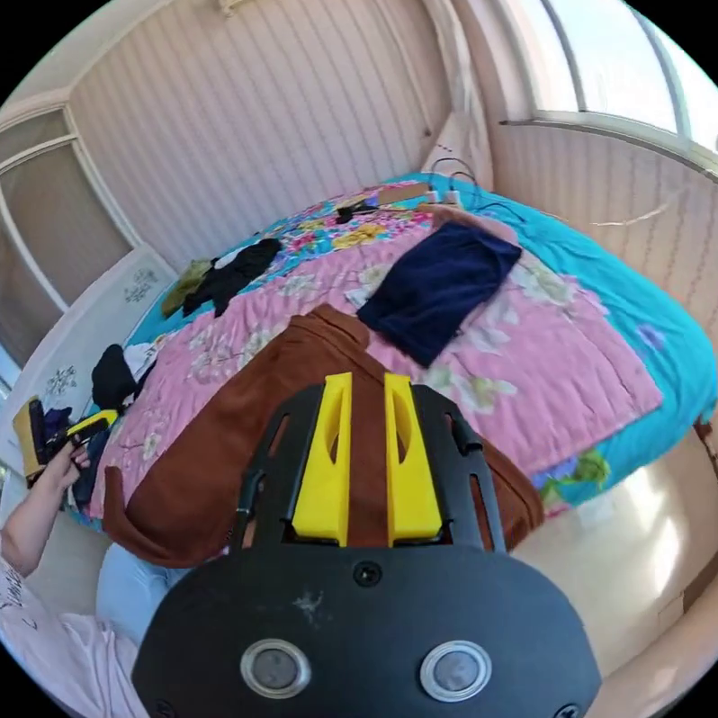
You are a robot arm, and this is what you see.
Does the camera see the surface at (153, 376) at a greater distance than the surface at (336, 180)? No.
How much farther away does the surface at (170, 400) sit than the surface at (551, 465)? Around 410 millimetres.
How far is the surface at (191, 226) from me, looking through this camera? Around 1644 millimetres.
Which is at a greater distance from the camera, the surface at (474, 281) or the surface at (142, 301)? The surface at (142, 301).
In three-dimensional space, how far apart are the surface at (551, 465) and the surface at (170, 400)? Around 954 millimetres.
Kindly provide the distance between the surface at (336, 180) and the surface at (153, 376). Around 1758 millimetres.
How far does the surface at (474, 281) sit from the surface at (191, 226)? Around 2188 millimetres.
